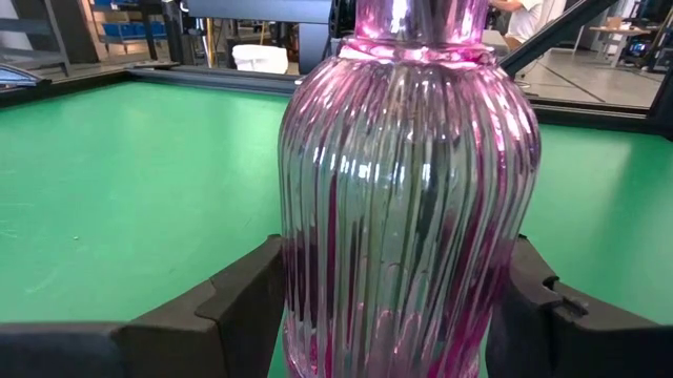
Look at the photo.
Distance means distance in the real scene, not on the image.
Distance between the point at (x=300, y=18) and the point at (x=227, y=181) please
60.2 cm

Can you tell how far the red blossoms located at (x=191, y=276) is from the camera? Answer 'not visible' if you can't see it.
not visible

Point to a pink vase, then give the depth in cm. Answer 'not visible' if you can't see it.
(x=404, y=200), 6.8 cm

